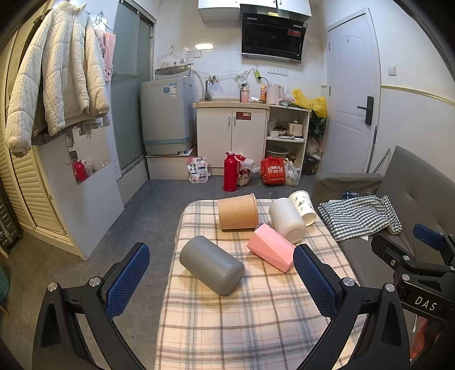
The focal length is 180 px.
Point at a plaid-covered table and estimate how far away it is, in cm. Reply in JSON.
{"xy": [256, 327], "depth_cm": 21.9}
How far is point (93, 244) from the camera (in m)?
0.943
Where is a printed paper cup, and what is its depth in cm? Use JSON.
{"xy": [303, 207], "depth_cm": 42.3}
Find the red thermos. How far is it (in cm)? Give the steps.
Pixel: (230, 171)
Edge pixels: (231, 191), (232, 152)
Size in the image = √((232 − 231)² + (191 − 152)²) = 39 px
Actual size ≈ 36.6 cm
Distance = focal length × actual size / size in the image = 180 × 36.6 / 39 = 168.9 cm
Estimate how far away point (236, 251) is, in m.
0.372
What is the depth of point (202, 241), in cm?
30.7
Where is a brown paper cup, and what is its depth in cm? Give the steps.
Pixel: (238, 211)
Edge pixels: (218, 215), (258, 211)
Size in the image = √((258 − 218)² + (215 − 211)²) = 40 px
Actual size ≈ 9.0 cm
Distance = focal length × actual size / size in the image = 180 × 9.0 / 40 = 40.5 cm
